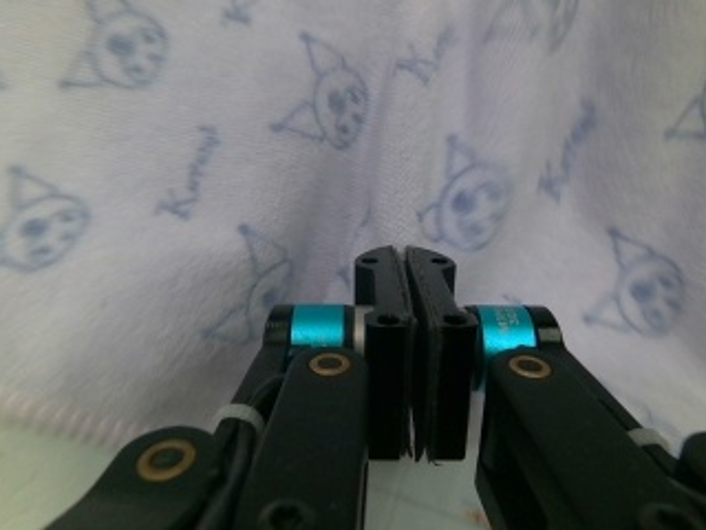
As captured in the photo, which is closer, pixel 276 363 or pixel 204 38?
pixel 276 363

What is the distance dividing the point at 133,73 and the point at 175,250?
0.06m

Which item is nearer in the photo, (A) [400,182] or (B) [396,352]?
(B) [396,352]

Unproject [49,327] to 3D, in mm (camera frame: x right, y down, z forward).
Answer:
(-82, 17, 129)

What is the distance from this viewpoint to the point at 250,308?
133mm

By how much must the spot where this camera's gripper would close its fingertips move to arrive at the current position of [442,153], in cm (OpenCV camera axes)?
(1.6, -4.0, 2.5)

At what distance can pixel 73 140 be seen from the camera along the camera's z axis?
0.14 m

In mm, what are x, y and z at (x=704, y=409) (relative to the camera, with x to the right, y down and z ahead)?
(97, 40, 131)

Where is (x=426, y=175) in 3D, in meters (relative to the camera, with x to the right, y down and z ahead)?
(0.021, -0.026, 0.138)

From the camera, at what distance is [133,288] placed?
12.7 cm

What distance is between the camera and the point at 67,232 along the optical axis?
0.440 feet

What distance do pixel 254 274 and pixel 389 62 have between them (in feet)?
0.24

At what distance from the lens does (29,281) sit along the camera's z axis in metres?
0.13

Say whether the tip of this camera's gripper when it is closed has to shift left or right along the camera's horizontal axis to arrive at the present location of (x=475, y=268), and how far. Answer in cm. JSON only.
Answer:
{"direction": "right", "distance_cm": 2.6}

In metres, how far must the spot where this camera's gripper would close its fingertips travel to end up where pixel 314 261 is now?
0.04

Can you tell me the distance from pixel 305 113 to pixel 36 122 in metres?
0.08

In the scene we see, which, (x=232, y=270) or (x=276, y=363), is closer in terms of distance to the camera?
(x=276, y=363)

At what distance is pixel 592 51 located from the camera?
13.3 centimetres

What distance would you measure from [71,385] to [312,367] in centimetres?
8.7

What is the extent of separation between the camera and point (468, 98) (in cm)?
13.9

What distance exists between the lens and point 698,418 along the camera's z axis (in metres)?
0.13

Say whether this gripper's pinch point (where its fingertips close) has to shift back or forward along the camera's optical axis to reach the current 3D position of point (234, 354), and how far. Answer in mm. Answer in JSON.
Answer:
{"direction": "forward", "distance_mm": 21}

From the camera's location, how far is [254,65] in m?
0.14

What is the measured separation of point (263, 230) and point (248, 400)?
69mm

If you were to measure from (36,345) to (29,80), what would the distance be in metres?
0.08
